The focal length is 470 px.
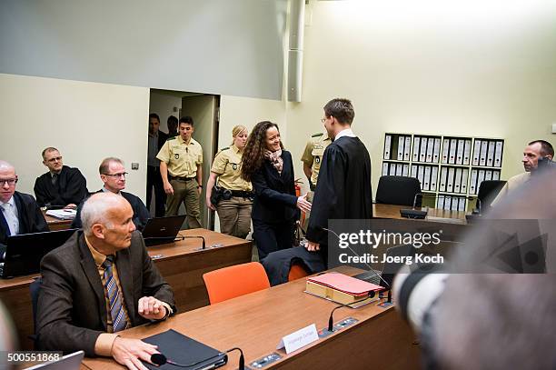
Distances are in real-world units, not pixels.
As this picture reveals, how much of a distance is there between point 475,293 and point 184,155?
5905 millimetres

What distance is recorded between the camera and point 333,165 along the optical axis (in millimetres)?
2973

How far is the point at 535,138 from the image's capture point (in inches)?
248

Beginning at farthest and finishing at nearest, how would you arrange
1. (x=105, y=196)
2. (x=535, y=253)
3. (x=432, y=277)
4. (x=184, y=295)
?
(x=184, y=295) > (x=105, y=196) > (x=432, y=277) > (x=535, y=253)

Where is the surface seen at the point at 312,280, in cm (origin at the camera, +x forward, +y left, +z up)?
(251, -18, -50)

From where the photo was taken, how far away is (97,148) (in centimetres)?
559

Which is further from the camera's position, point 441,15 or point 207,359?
point 441,15

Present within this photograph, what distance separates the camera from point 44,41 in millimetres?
5074

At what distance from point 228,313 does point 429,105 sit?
5.60 metres

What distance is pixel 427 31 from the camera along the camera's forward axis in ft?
22.5

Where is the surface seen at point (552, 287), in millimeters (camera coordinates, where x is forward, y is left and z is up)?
(537, -312, -116)

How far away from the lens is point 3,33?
480cm

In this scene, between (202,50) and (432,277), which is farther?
(202,50)

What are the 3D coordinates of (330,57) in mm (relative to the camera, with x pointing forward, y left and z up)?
(7586, -836, 2036)

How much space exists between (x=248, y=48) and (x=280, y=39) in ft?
2.42

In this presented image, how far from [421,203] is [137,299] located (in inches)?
189

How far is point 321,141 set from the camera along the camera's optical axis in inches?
262

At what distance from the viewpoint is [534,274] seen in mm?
560

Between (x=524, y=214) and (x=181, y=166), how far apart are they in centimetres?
587

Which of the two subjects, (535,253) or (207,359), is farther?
(207,359)

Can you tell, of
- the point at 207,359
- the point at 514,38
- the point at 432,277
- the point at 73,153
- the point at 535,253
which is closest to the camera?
the point at 535,253

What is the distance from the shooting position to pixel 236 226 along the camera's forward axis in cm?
513

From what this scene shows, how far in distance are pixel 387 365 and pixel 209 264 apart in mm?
1572
